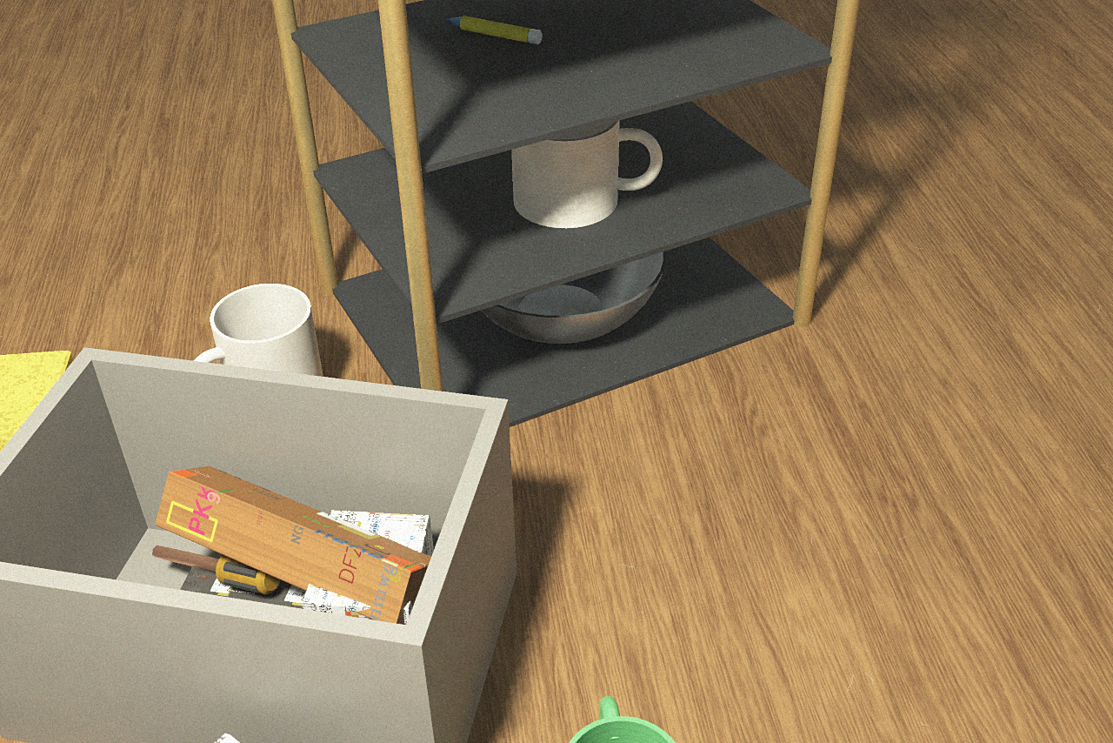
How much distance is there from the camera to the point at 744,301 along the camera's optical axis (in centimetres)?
113.3

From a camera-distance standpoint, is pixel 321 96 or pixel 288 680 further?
pixel 321 96

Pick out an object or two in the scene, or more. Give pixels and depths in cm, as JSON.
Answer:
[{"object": "mug", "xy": [576, 176], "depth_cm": 96.6}, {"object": "box", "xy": [292, 540], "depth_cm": 77.5}]

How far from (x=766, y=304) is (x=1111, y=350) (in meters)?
0.31

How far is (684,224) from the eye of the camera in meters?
1.00

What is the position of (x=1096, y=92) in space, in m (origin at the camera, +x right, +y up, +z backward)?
(0.659, 0.341, -1.463)

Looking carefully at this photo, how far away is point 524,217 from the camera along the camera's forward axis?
1.01 m

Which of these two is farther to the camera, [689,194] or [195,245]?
[195,245]

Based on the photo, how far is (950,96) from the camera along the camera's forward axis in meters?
1.46

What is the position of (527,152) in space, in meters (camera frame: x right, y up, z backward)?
(-0.023, 0.176, -0.965)

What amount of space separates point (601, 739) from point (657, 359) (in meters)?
0.45

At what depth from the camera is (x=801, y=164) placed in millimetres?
1338

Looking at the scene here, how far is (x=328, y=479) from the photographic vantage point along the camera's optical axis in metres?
0.84

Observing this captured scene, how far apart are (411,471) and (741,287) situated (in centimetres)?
45.5

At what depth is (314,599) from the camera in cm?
76.1

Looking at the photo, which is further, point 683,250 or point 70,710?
point 683,250

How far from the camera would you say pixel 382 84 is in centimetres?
91.6

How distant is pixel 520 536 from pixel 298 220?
20.15 inches
